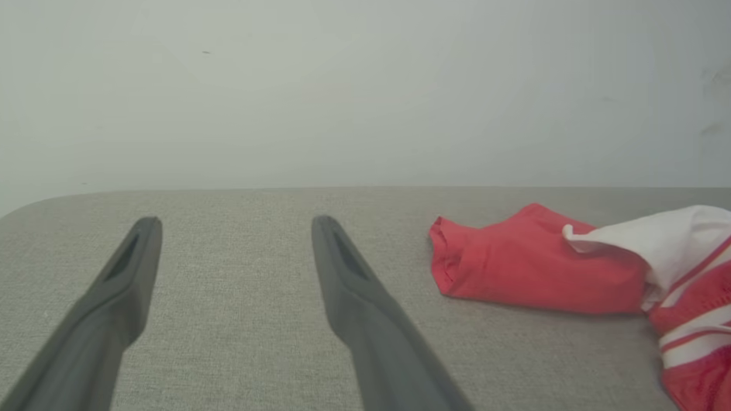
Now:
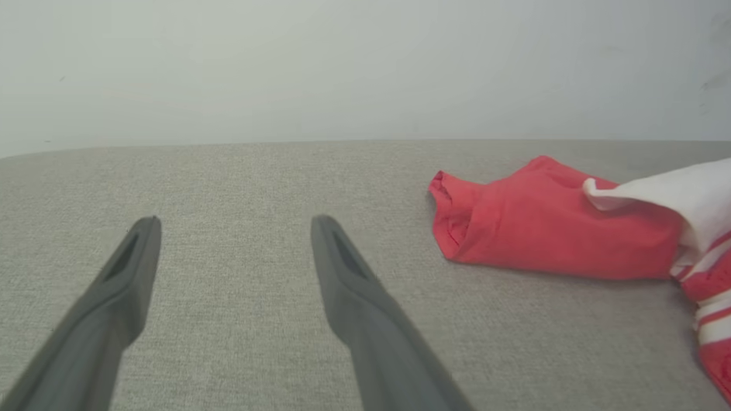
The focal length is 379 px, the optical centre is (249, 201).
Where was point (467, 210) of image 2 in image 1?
[459, 251]
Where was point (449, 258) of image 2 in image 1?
[444, 293]
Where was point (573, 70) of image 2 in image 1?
[571, 122]
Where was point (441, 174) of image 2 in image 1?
[440, 219]
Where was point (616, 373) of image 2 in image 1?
[587, 393]
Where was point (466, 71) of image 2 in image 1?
[469, 123]
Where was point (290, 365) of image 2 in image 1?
[305, 380]
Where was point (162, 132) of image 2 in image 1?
[189, 177]
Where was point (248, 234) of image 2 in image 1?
[269, 270]
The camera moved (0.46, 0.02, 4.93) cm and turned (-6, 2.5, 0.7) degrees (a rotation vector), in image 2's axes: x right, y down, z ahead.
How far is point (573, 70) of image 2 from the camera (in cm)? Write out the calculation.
Match in image 1: (571, 122)
Lens distortion: too large to triangulate
Depth by eye ≈ 57.0 cm
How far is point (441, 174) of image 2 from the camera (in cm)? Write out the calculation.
Match in image 1: (440, 219)
Lens distortion: small
Without the rotation = (440, 219) rotated by (6, -2.5, -0.7) degrees = (420, 177)
Shift in x = 420 - 441 = -21 px
Pixels from centre = 420 - 249 = 171 px
Depth = (focal length · move right - pixels from centre · move ahead) / shift = (379 · 0.46 - 171 · 4.93) / (-21) = (174.34 - 843.03) / (-21) = -668.69 / (-21) = 31.8 cm
